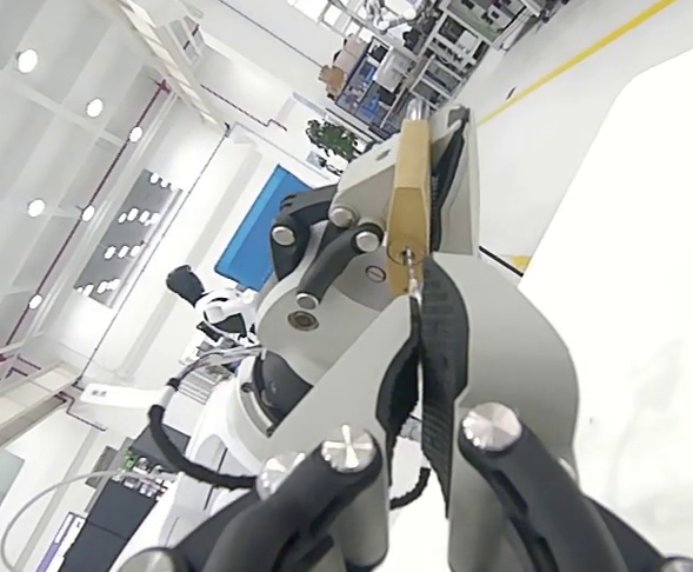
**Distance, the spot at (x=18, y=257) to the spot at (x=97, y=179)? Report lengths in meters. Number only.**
1.12

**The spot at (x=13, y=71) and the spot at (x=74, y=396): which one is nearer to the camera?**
spot at (x=13, y=71)

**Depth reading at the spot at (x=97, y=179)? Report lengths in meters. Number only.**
6.09

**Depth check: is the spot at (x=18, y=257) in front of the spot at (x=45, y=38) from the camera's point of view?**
Nope

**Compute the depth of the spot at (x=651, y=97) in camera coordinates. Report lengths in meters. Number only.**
0.49

